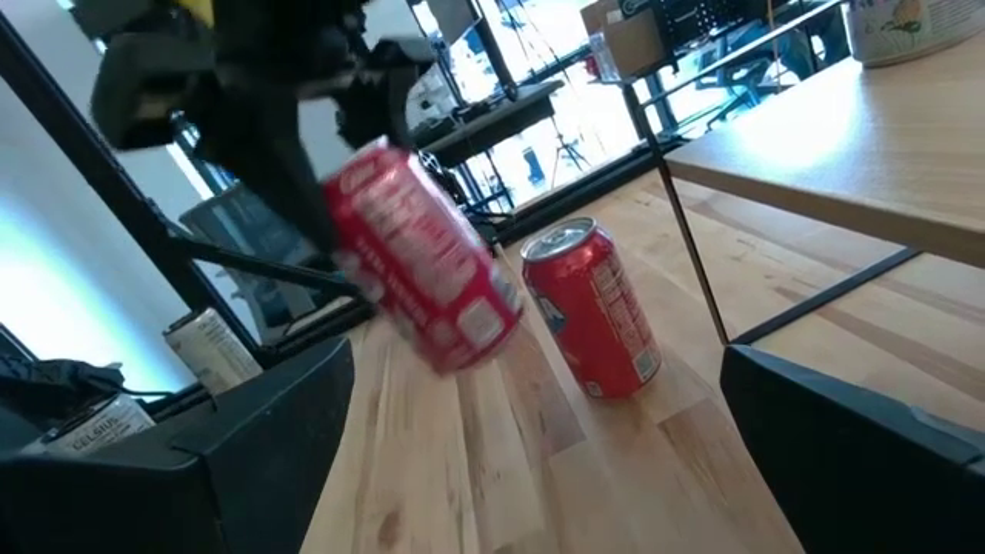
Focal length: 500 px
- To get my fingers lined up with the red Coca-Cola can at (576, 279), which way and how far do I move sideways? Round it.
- 4 cm to the right or so.
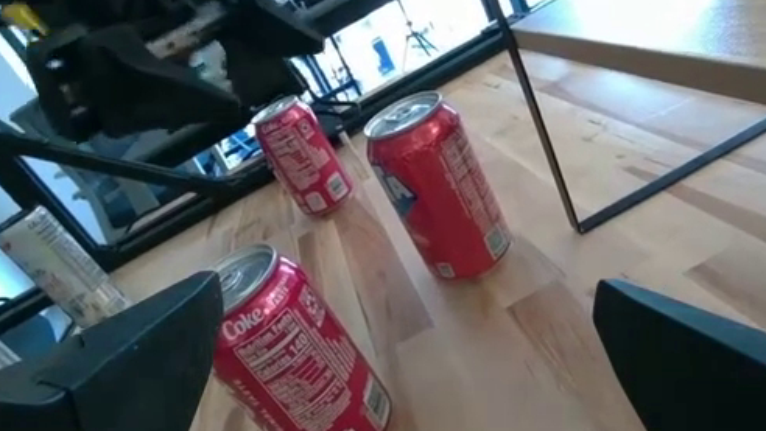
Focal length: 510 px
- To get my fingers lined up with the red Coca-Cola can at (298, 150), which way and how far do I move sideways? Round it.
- 9 cm to the left or so.
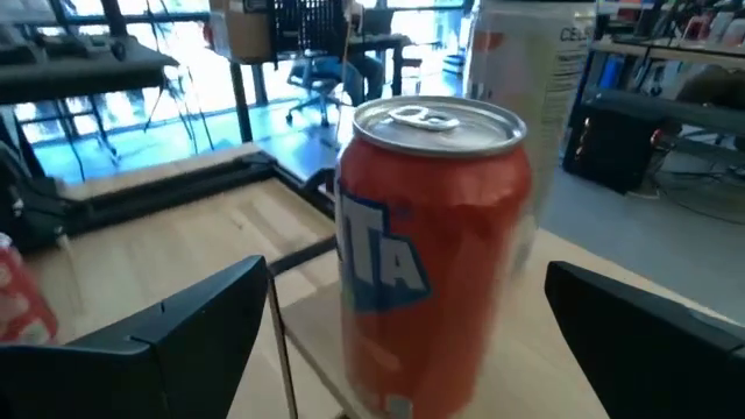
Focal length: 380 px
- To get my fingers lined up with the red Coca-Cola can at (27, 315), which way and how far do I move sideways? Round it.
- 33 cm to the left or so.
